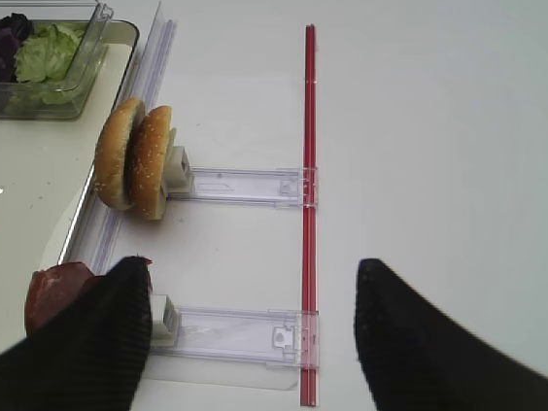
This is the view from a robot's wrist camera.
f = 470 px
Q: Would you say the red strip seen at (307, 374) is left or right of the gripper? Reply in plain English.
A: The red strip seen at (307, 374)? right.
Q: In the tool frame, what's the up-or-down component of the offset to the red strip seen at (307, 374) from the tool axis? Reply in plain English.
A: Jog 0.175 m down.
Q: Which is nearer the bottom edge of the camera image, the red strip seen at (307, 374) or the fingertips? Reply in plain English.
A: The red strip seen at (307, 374) is closer to the bottom edge than the fingertips.
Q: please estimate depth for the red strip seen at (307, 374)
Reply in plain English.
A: The depth is 0.320 m.
